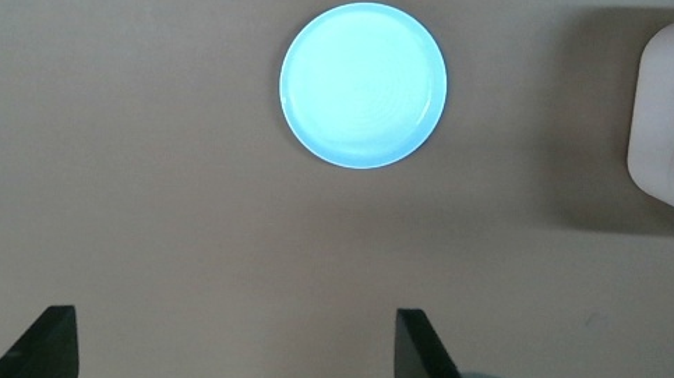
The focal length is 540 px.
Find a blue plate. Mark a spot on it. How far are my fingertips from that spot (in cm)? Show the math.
Where the fingertips would meet: at (235, 338), depth ≈ 16.4 cm
Blue plate: at (363, 73), depth ≈ 61.1 cm
Forward = object depth - fingertip depth = 61.1 - 16.4 = 44.7 cm
Right of the fingertips ≈ 11.6 cm
Down from the fingertips ≈ -13.1 cm
Straight-line distance = sqrt(forward^2 + right^2 + down^2) = sqrt(44.7^2 + 11.6^2 + (-13.1)^2) = 48.0 cm
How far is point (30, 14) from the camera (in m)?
0.63
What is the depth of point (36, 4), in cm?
63.0
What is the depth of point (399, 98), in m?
0.61
